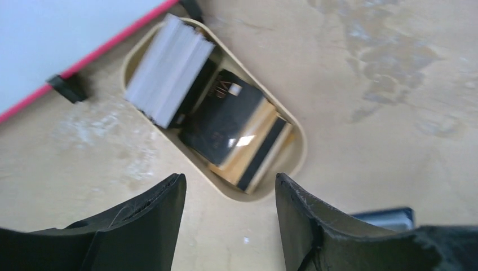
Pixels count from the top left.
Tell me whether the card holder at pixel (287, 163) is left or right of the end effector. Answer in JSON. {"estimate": "right"}
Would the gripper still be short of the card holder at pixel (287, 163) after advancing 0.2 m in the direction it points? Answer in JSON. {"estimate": false}
